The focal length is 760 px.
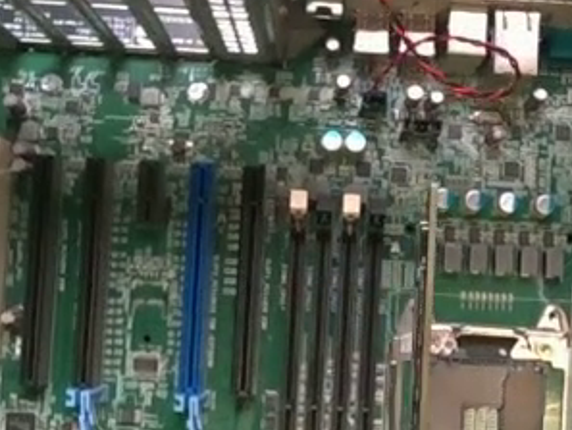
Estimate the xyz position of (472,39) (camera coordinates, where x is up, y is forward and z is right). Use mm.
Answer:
(65, 280, 70)

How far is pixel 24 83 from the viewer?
0.319 meters

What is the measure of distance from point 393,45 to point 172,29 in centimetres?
8.6

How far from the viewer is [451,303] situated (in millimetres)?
302

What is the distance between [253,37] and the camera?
28.4 cm

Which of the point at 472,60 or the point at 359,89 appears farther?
the point at 359,89

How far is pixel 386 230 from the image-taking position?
307 mm

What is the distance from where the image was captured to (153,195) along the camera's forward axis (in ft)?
1.007

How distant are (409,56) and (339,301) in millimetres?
102

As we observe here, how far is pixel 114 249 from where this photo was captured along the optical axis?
31.0 centimetres

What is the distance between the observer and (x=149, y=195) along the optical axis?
0.307 m

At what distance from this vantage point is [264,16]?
26.4 cm

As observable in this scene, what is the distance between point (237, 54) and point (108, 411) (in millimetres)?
150

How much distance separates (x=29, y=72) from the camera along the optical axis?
1.047 ft

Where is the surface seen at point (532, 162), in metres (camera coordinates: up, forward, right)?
(0.021, 0.306, 0.102)

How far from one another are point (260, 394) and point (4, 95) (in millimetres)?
157

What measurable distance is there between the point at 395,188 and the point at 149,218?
3.91 inches

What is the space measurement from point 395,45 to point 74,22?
0.122m

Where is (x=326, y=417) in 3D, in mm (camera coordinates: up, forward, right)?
(-81, 298, 16)

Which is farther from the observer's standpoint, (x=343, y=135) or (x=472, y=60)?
(x=343, y=135)
